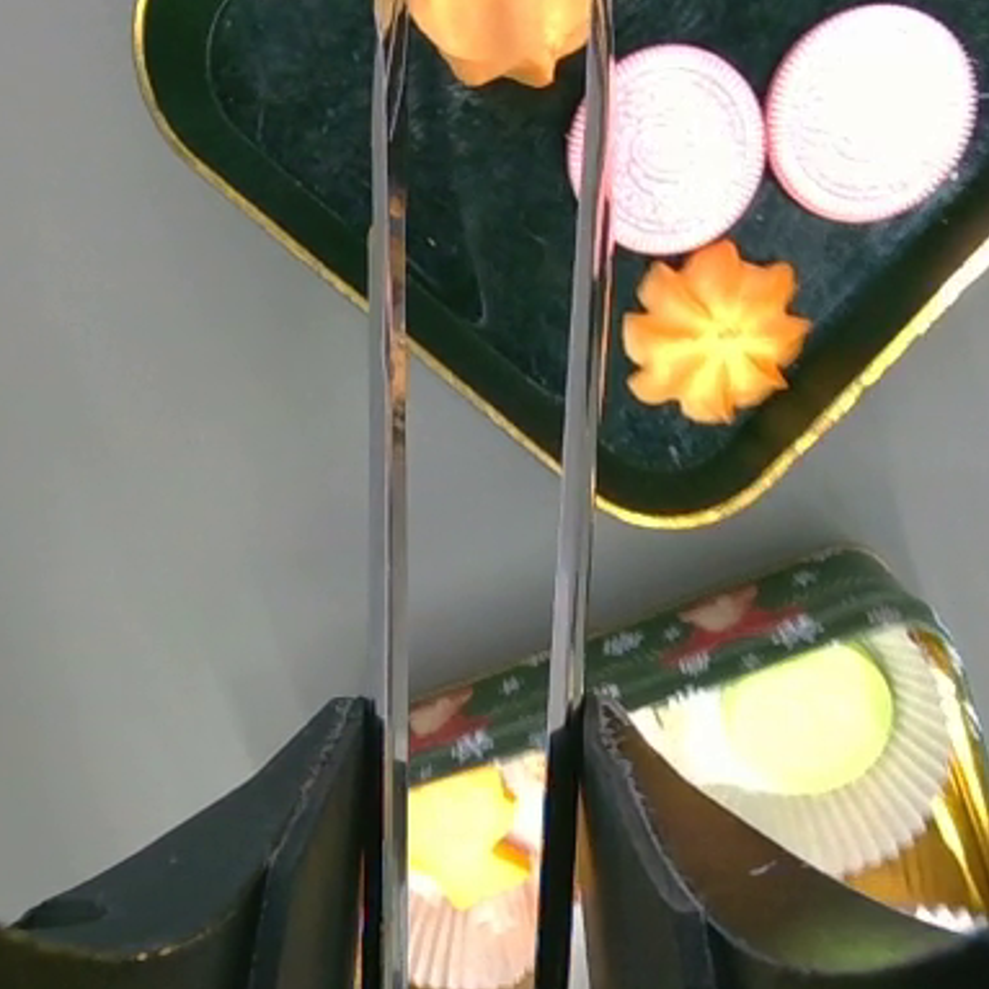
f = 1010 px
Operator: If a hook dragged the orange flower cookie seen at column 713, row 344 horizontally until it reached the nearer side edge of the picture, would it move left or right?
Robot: Right
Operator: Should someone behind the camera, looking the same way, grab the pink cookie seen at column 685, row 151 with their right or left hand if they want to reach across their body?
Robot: Left
